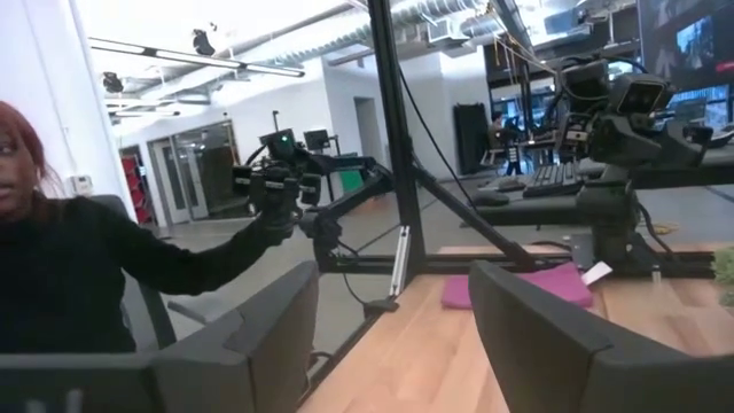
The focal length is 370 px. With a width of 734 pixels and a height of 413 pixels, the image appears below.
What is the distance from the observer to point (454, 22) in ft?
16.037

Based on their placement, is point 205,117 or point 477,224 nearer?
point 477,224

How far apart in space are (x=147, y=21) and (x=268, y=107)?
1755 mm

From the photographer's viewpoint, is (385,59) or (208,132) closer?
(385,59)

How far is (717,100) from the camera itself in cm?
81.9

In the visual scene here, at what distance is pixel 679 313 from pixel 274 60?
5.401 meters

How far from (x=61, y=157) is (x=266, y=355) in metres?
3.015

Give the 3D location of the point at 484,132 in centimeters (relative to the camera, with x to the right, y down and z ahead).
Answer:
(162.9, -101.5, 499.1)

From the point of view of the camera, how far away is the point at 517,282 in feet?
0.288

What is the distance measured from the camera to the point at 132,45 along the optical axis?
395.0cm

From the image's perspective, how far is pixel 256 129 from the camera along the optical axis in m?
5.284

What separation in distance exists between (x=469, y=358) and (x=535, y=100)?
201.34 inches

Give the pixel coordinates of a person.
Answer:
(68, 270)

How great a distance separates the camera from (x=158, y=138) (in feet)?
16.669

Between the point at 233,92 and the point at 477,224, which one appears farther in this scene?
the point at 233,92

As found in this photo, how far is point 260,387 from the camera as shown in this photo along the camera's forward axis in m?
0.061

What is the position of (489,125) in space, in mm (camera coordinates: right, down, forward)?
(1692, -1109, 4993)

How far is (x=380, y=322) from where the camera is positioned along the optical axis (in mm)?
615
